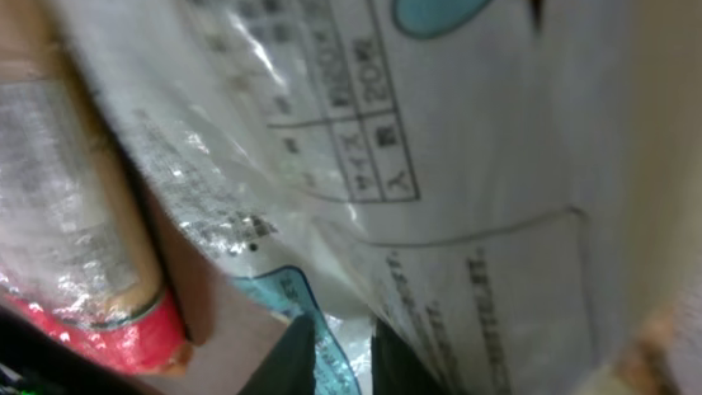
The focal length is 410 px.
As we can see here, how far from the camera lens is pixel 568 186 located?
0.073m

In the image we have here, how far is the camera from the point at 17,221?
0.410 ft

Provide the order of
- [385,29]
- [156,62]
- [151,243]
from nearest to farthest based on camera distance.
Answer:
[385,29] < [156,62] < [151,243]

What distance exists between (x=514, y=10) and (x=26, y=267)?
0.534 feet

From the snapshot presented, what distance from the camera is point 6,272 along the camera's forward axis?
14.1 cm

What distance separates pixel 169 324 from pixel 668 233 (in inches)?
6.73

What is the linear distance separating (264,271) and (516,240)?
0.062 metres

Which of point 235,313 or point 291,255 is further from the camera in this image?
point 235,313

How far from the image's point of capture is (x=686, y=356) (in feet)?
0.327

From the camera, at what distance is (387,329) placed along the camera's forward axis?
0.084 meters

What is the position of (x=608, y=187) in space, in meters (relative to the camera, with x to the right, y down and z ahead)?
(0.046, -0.002, 0.074)

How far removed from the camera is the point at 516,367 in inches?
3.03

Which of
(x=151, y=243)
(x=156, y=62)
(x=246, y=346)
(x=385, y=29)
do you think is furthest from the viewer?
(x=246, y=346)

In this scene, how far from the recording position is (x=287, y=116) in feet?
0.243

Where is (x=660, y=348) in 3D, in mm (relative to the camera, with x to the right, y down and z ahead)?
(75, 36, 101)

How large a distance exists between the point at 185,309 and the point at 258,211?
0.399 feet

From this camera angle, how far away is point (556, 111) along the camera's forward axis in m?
0.068

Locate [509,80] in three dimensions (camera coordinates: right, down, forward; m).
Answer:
(0.025, -0.019, 0.065)

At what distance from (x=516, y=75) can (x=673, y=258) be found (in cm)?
5.3

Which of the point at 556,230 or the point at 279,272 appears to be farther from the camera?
the point at 279,272

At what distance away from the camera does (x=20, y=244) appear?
13.1 centimetres

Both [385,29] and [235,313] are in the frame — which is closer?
[385,29]

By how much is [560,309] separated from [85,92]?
12.9 centimetres
